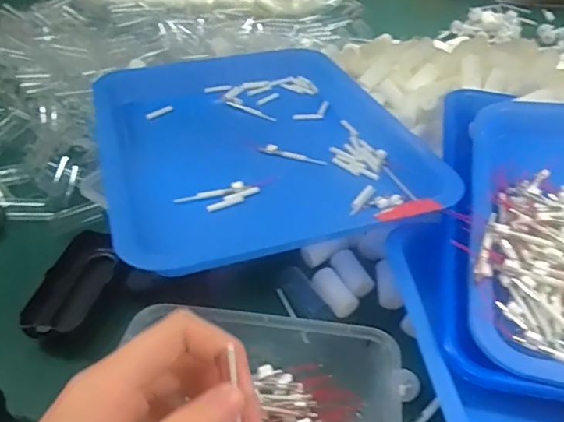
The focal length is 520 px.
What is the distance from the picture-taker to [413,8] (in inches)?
45.95

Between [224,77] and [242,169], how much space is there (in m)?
0.19

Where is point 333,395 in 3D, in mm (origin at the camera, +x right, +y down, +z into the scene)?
(34, 122, 346)

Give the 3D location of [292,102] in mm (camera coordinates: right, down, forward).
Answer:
(12, -120, 576)

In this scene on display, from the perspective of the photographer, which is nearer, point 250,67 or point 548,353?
point 548,353

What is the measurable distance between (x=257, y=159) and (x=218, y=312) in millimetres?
178

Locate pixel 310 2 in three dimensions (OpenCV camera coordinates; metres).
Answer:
(0.051, -0.368, 0.916)

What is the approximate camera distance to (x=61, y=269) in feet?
1.44

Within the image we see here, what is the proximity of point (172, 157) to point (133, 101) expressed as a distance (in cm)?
12.1

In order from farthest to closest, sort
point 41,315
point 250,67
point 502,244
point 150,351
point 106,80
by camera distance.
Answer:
point 250,67 > point 106,80 > point 41,315 > point 502,244 > point 150,351

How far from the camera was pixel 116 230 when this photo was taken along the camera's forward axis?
35.5 centimetres

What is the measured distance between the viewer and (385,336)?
12.67 inches

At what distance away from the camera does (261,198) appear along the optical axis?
1.435ft

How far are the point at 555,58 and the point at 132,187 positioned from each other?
1.507ft

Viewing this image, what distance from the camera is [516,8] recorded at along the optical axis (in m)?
0.94

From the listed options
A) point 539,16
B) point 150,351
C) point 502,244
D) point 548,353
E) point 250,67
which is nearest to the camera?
point 150,351

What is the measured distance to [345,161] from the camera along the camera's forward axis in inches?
18.64

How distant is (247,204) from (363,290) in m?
0.12

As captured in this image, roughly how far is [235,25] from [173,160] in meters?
0.42

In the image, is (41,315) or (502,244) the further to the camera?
(41,315)

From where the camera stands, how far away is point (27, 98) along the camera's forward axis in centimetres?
67.1

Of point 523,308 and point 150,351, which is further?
point 523,308

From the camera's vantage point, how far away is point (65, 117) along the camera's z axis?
66.3cm
